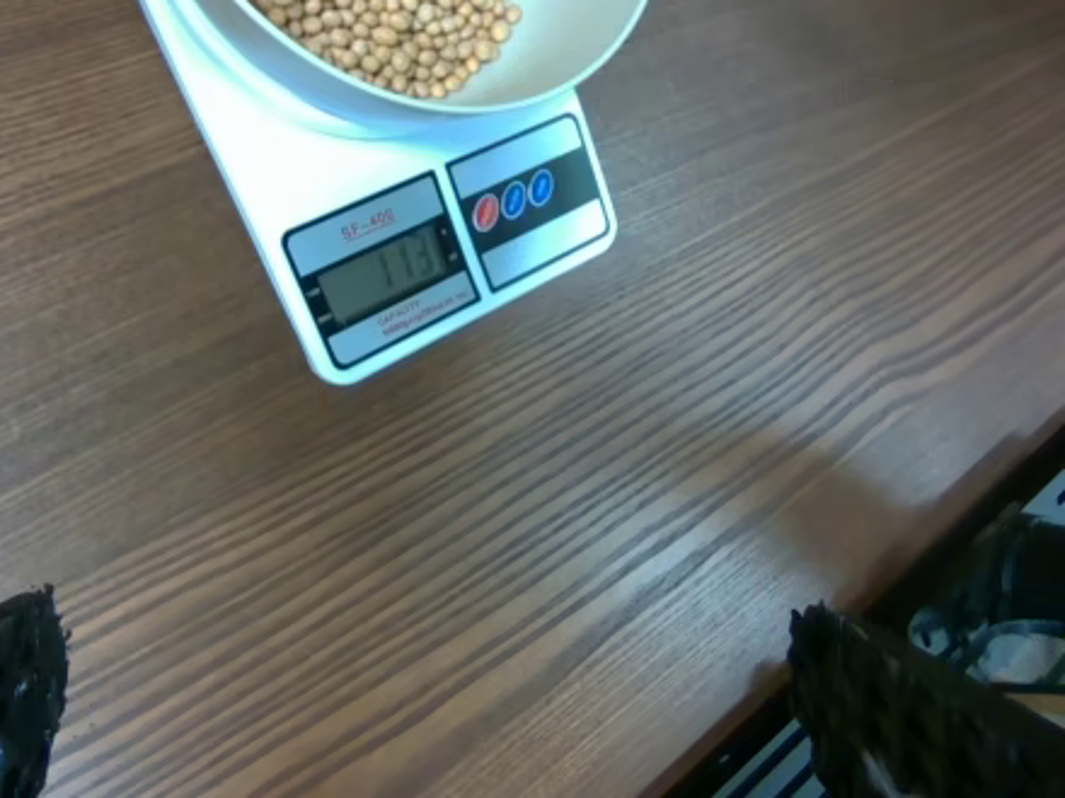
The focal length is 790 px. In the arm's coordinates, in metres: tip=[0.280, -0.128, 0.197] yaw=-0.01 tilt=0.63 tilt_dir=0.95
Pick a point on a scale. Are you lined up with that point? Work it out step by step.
Scale: pixel (415, 221)
Spot straight below the gripper: (224, 479)
Gap right in the picture ~ 0.066 m
Gap up in the picture ~ 0.098 m
Picture right, in the arm's axes = (cos(yaw), sin(yaw)) = (cos(-0.01), sin(-0.01)) = (1.000, -0.010)
Picture up, in the arm's axes = (-sin(yaw), cos(yaw)) = (0.010, 1.000)
Move = gap right * picture right + gap up * picture up = 0.066 * (1.000, -0.010) + 0.098 * (0.010, 1.000) = (0.067, 0.097) m
Target = tip + move = (0.280, -0.128) + (0.067, 0.097) = (0.347, -0.031) m
Length of the move = sqrt(0.067**2 + 0.097**2) = 0.118 m
Lined up (within 0.02 m)? 0.118 >= 0.02, so no
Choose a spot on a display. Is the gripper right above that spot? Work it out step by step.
Display: pixel (373, 279)
Spot straight below the gripper: (224, 479)
Gap right in the picture ~ 0.050 m
Gap up in the picture ~ 0.075 m
Picture right, in the arm's axes = (cos(yaw), sin(yaw)) = (cos(-0.01), sin(-0.01)) = (1.000, -0.010)
Picture up, in the arm's axes = (-sin(yaw), cos(yaw)) = (0.010, 1.000)
Move = gap right * picture right + gap up * picture up = 0.050 * (1.000, -0.010) + 0.075 * (0.010, 1.000) = (0.051, 0.074) m
Target = tip + move = (0.280, -0.128) + (0.051, 0.074) = (0.331, -0.054) m
Length of the move = sqrt(0.051**2 + 0.074**2) = 0.090 m
Lined up (within 0.02 m)? 0.090 >= 0.02, so no
